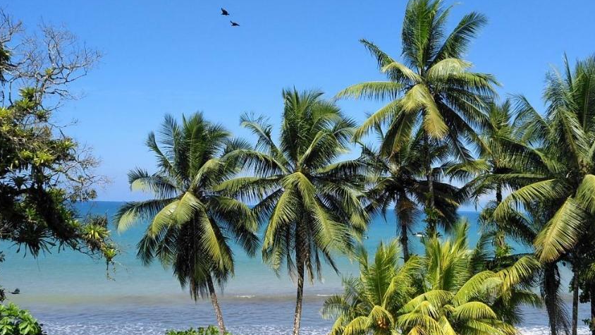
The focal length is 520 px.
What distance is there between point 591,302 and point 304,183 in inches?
392

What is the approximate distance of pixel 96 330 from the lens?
96.7 ft

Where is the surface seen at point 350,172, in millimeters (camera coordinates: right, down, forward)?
(1628, 152, 15596)

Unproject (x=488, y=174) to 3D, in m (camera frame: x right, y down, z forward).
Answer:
(5.94, 0.22, 15.51)

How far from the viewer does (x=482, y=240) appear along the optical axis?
13.4 meters

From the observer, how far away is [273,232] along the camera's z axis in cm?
1468

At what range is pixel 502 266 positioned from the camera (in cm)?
1379

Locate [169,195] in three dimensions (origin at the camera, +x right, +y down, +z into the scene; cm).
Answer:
(-384, 87, 1619)

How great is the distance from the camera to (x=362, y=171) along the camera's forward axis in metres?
15.7

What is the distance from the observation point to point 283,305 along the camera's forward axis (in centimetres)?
3684

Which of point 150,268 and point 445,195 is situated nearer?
point 445,195

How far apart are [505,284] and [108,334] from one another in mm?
22860

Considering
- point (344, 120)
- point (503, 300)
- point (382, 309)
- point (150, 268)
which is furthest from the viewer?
point (150, 268)

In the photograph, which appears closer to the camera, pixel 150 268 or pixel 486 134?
pixel 486 134

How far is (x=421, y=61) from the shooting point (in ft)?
49.2

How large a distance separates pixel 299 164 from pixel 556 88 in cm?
754

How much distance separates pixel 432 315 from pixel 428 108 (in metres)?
5.75

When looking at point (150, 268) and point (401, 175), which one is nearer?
point (401, 175)

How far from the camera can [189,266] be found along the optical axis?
52.5 feet

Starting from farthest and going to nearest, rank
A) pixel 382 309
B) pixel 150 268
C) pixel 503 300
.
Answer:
pixel 150 268 > pixel 503 300 > pixel 382 309

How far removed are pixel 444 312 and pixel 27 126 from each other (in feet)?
30.1

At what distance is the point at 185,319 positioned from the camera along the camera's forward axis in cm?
3248

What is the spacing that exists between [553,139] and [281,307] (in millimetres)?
26691
